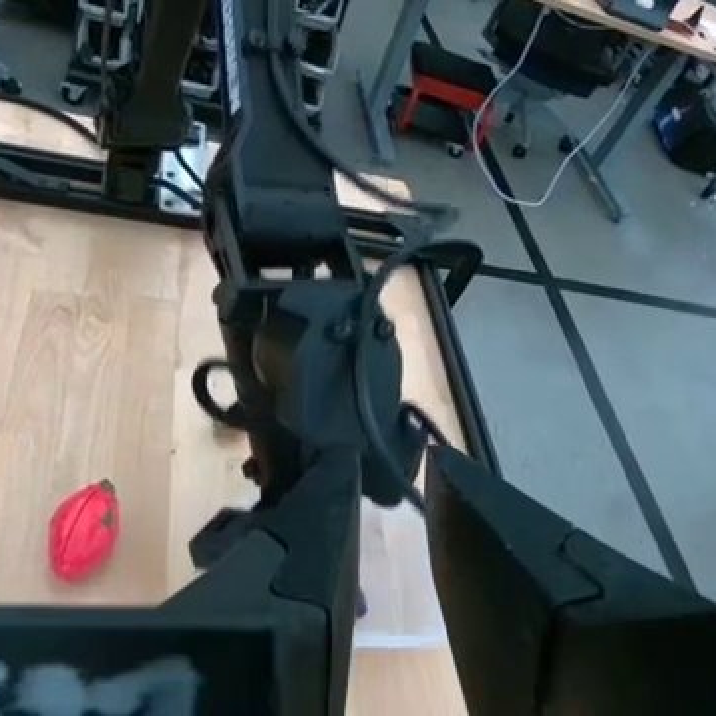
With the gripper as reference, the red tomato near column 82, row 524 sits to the left.
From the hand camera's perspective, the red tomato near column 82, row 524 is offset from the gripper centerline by 0.215 meters down.
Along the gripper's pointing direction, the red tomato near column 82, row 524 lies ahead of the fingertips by 0.293 meters.
